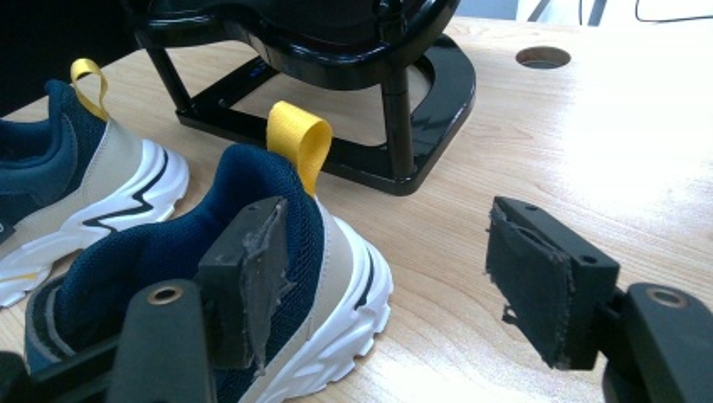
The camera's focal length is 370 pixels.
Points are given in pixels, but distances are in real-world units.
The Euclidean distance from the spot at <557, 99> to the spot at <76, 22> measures 67.6 cm.
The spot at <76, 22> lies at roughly 55.7 cm from the camera.
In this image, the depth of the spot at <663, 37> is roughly 34.9 cm.
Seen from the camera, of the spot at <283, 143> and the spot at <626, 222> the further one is the spot at <626, 222>.
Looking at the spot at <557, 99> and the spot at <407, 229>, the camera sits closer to the spot at <407, 229>.
